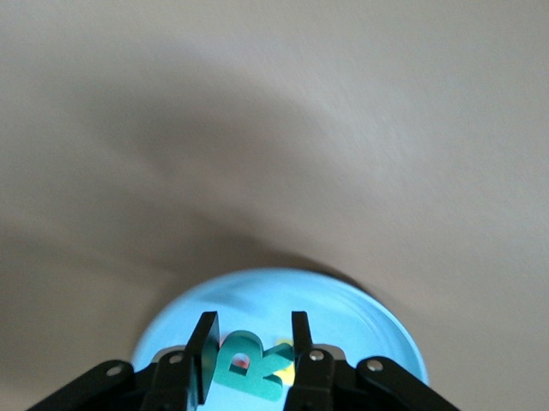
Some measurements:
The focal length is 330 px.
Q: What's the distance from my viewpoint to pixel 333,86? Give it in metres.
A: 0.191 m.
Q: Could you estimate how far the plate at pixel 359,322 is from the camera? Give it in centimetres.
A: 22.4 cm.
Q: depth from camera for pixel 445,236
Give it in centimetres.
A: 21.4 cm.
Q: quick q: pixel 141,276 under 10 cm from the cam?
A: No.
